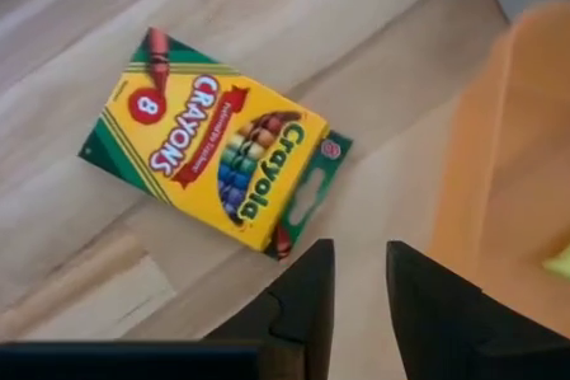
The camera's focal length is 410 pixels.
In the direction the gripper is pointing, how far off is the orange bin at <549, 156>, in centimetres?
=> 12.2 cm
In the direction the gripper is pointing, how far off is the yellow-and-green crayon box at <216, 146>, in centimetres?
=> 9.2 cm
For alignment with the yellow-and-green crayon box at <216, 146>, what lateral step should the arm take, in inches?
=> left by 2.4 in
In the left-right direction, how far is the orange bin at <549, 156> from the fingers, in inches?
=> right by 4.5 in
